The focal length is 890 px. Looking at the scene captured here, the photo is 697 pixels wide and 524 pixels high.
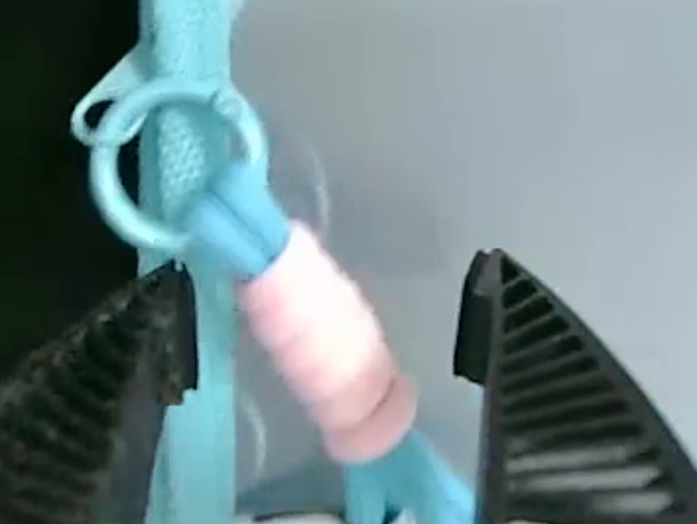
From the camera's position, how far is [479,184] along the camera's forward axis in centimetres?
16.7

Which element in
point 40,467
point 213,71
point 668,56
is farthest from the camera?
point 668,56

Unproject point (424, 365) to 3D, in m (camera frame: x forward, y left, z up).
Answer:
(0.175, -0.014, -0.019)

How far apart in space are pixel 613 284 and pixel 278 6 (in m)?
0.084

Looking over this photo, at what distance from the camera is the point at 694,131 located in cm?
17.5

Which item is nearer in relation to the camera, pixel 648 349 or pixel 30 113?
pixel 30 113

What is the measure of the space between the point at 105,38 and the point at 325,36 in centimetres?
3.8

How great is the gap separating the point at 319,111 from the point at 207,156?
1.12 inches

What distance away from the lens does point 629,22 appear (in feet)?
0.543

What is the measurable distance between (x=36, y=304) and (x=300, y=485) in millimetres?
61

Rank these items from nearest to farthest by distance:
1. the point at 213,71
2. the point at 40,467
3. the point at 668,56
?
1. the point at 40,467
2. the point at 213,71
3. the point at 668,56

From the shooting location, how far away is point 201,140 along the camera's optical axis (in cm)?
13.5

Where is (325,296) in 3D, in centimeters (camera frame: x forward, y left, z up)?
(13.6, 0.3, -0.5)

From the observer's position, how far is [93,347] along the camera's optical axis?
11.2 centimetres

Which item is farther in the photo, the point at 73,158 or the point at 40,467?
the point at 73,158

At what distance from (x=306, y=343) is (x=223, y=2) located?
56mm

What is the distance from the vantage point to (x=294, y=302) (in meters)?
0.134

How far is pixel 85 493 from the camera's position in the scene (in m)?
0.092

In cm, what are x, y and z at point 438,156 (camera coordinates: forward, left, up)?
(16.4, -1.6, 1.9)

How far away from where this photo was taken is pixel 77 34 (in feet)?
0.470

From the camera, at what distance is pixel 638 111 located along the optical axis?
17.1cm

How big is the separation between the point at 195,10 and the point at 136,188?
0.033 m

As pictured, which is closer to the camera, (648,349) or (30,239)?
(30,239)
